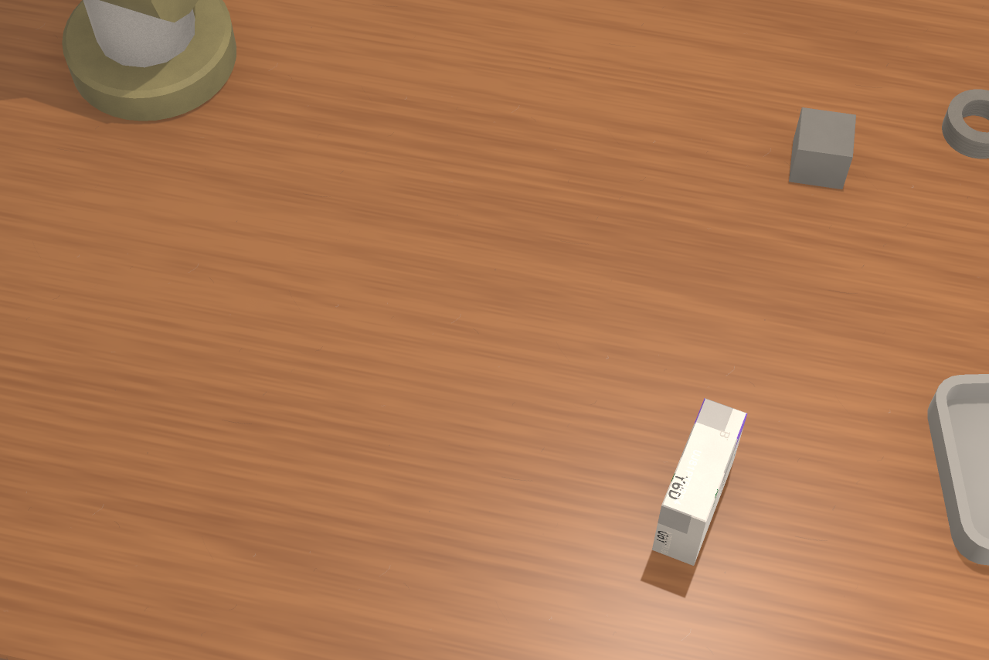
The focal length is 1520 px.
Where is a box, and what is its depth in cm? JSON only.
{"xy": [698, 481], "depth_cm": 94.1}
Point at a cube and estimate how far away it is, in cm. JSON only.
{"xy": [822, 147], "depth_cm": 111.5}
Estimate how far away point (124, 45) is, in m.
1.146
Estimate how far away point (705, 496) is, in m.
0.936
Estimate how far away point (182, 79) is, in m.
1.159
